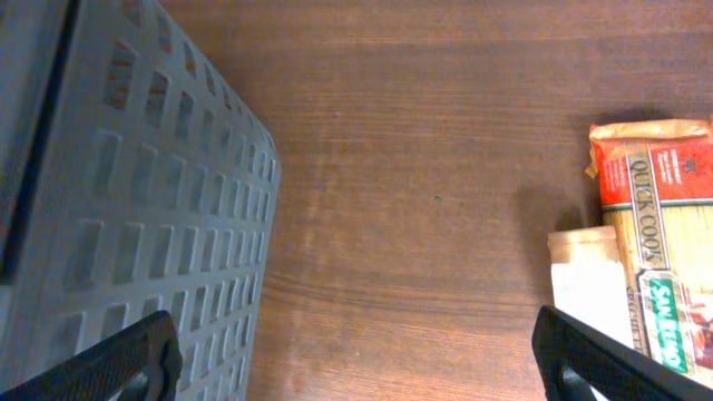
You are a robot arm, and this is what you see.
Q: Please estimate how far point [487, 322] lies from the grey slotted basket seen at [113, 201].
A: about 302 mm
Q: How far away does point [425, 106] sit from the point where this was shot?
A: about 365 mm
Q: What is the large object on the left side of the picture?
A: It is a grey plastic basket with rows of slots.
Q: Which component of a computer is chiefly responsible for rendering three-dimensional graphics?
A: The graphics processing unit
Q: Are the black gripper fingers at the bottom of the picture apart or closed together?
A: The gripper fingers are apart.
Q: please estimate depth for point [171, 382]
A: about 96 mm
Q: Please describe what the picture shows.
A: The picture shows a wooden surface with a grey slotted basket on the left, a red and tan food packet and a small white item with a tan top on the right, and two black gripper fingers at the bottom.
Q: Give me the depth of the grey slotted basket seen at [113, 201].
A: about 150 mm
